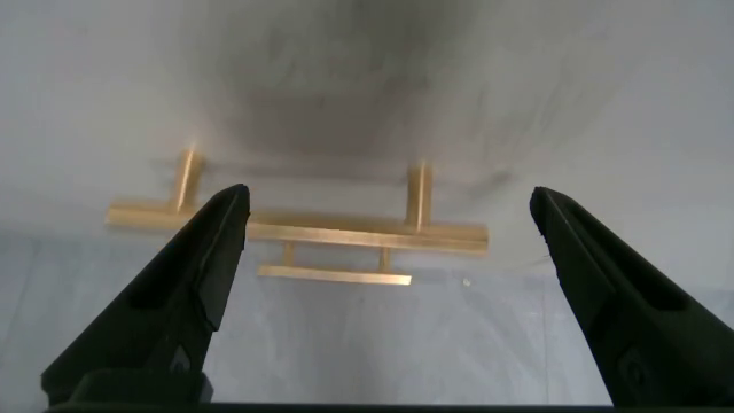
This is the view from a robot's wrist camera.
Which is farther out, the spot at pixel <91, 191> or the spot at pixel <468, 306>?
Answer:
That's the spot at pixel <468, 306>.
So how far away from us is the spot at pixel <545, 365> in this picture?
Answer:
Somewhere near 555 millimetres.
What depth would a depth sensor at the camera report for the spot at pixel <30, 294>?
Answer:
Its depth is about 587 millimetres.
How far away from the viewer does the spot at pixel <551, 353> sit?
Answer:
About 560 millimetres from the camera.
Work out how far the spot at pixel <207, 297> is from the camera's viewpoint.
Answer:
Around 97 millimetres.
